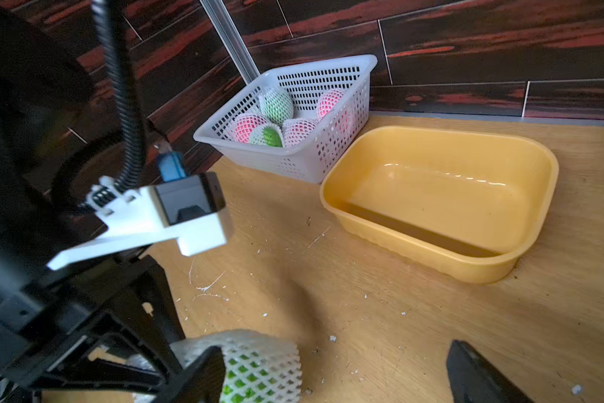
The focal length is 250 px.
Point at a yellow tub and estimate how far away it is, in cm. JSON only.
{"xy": [447, 195], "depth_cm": 33.4}
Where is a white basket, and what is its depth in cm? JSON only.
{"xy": [303, 161], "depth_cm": 38.8}
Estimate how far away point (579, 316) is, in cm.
21.6
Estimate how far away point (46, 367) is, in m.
0.13
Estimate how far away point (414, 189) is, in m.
0.36
